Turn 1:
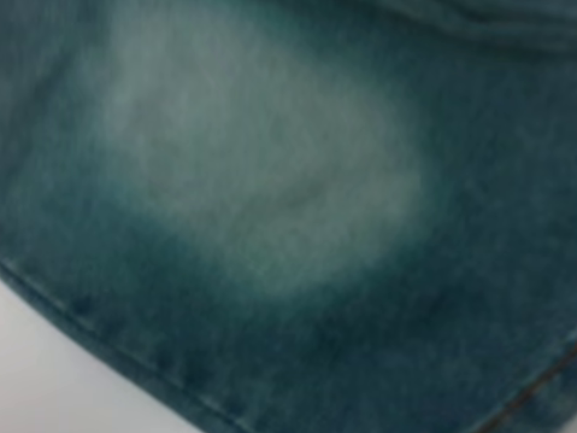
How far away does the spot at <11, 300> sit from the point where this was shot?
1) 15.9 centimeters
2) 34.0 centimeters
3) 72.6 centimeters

2) 34.0 centimeters

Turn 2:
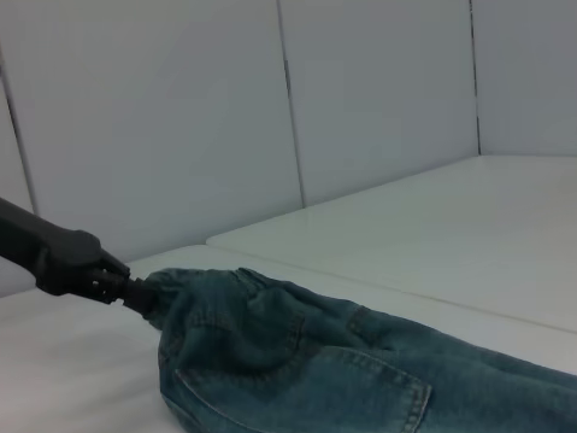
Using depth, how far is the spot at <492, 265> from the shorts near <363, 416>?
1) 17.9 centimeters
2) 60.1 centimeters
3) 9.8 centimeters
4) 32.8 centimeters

4) 32.8 centimeters

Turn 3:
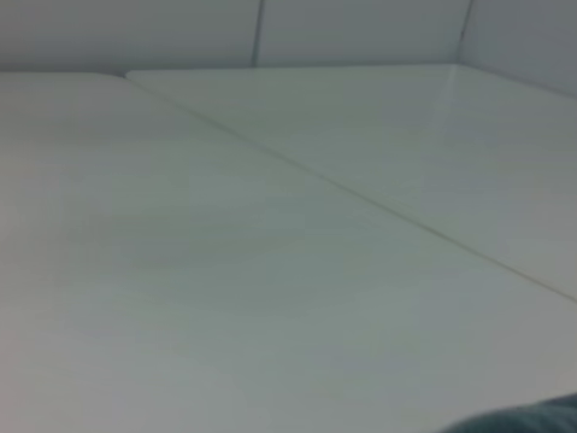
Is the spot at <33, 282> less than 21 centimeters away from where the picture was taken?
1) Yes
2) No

2) No

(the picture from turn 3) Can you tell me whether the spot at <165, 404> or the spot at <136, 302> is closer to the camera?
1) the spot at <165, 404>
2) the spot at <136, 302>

1) the spot at <165, 404>

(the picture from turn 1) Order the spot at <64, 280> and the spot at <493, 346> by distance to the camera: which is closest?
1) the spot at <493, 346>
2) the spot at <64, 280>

1) the spot at <493, 346>

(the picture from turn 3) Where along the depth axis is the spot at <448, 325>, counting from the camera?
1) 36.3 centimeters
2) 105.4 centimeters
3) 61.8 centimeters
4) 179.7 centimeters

1) 36.3 centimeters

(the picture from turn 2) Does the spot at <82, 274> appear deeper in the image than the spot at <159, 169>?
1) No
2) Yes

1) No

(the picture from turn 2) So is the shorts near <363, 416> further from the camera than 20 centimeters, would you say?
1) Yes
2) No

1) Yes

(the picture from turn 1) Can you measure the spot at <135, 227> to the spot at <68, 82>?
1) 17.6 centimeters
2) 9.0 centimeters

2) 9.0 centimeters

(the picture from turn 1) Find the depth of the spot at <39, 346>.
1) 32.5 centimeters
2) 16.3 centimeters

1) 32.5 centimeters

